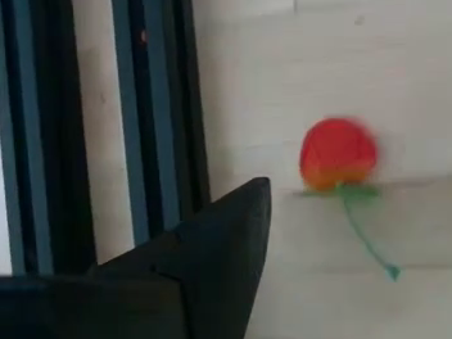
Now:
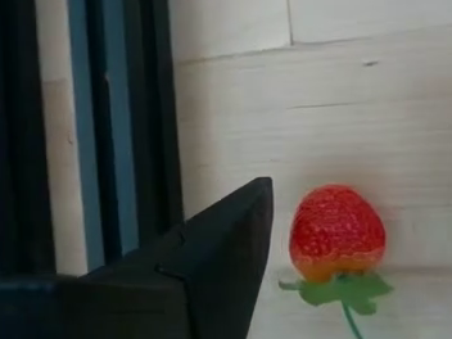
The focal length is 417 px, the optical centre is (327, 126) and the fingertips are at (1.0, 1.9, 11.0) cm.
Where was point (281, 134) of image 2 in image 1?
[286, 80]
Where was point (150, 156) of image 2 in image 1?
[184, 104]
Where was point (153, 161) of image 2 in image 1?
[186, 108]
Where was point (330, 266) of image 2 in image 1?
[333, 174]
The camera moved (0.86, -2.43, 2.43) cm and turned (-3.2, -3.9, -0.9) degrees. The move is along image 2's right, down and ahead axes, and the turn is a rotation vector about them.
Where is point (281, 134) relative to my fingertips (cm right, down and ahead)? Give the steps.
Same point in image 1: (286, 80)
Lens distortion: small
Without the rotation = (286, 80) rotated by (3.2, 3.9, 0.9) degrees = (315, 56)
Disparity in y = 56 - 134 = -78 px
Pixels from centre = 56 - 126 = -70 px
Depth = (focal length · move down - pixels from centre · move ahead) / disparity = (417 · (-2.43) - (-70) · 2.43) / (-78) = (-1013.31 - (-170.1)) / (-78) = -843.21 / (-78) = 10.8 cm
Right of the camera = (x - centre x) · depth / focal length = (281 - 327) · 10.8 / 417 = -1.2 cm
Down from the camera = (y - centre y) · depth / focal length = (134 - 126) · 10.8 / 417 = 0.2 cm
Offset = (right, down, depth) - fingertips = (-1.2, 0.2, 10.8) - (1.0, 1.9, 11.0) = (-2.2, -1.7, -0.2) cm
Is that point where the fingertips would close? maybe
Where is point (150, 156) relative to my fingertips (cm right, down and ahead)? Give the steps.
Same point in image 1: (184, 104)
Lens distortion: small
Without the rotation = (184, 104) rotated by (3.2, 3.9, 0.9) degrees = (215, 79)
Disparity in y = 79 - 156 = -77 px
Pixels from centre = 79 - 126 = -47 px
Depth = (focal length · move down - pixels from centre · move ahead) / disparity = (417 · (-2.43) - (-47) · 2.43) / (-77) = (-1013.31 - (-114.21)) / (-77) = -899.1 / (-77) = 11.7 cm
Right of the camera = (x - centre x) · depth / focal length = (150 - 327) · 11.7 / 417 = -5.0 cm
Down from the camera = (y - centre y) · depth / focal length = (156 - 126) · 11.7 / 417 = 0.8 cm
Offset = (right, down, depth) - fingertips = (-5.0, 0.8, 11.7) - (1.0, 1.9, 11.0) = (-6.0, -1.1, 0.7) cm
Is that point where the fingertips would close? no
